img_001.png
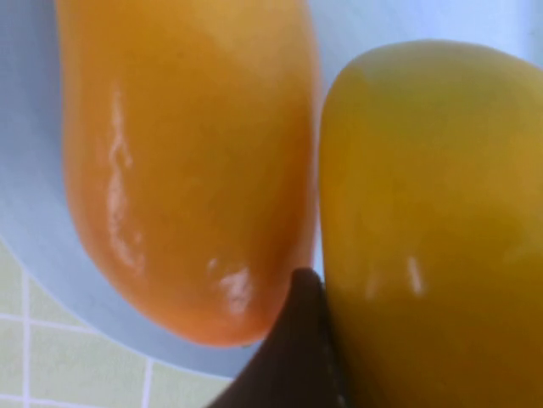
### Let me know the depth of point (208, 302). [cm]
12.0 cm

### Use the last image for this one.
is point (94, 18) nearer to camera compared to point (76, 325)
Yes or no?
Yes

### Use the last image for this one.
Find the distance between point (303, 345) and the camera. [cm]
8.8 cm

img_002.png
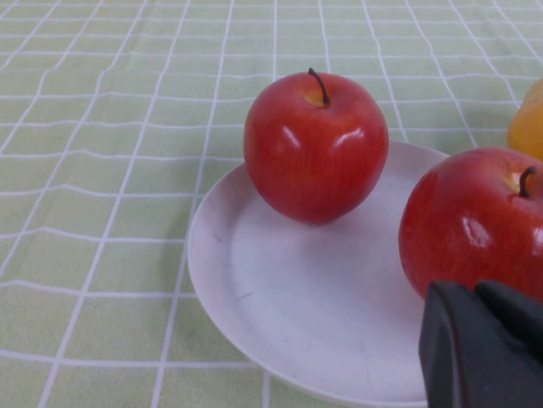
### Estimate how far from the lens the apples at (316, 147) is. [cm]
25.4 cm

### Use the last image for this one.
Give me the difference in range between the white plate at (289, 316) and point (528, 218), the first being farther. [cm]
6.0 cm

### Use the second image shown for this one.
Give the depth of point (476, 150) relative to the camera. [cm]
23.5 cm

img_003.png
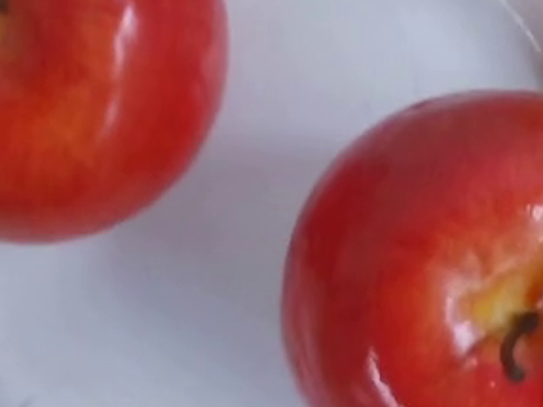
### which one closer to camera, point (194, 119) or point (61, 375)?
Point (194, 119)

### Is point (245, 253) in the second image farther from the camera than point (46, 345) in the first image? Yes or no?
Yes

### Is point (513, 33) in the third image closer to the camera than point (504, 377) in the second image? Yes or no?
No

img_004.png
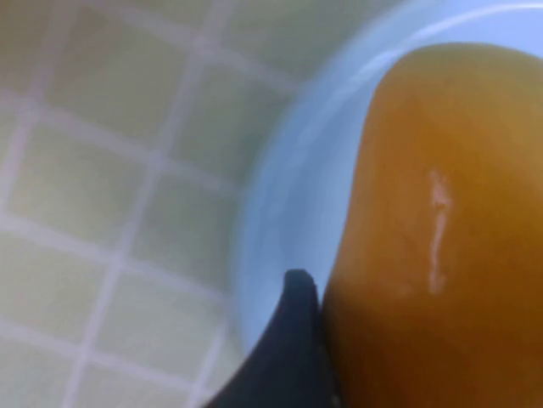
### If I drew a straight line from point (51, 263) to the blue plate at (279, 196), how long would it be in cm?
9.4 cm

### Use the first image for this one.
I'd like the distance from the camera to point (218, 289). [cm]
12.0 cm

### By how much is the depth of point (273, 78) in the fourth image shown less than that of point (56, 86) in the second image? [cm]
24.9 cm

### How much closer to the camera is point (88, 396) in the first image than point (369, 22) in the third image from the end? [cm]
31.1 cm

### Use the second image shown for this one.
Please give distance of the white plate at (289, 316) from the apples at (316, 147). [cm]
8.5 cm

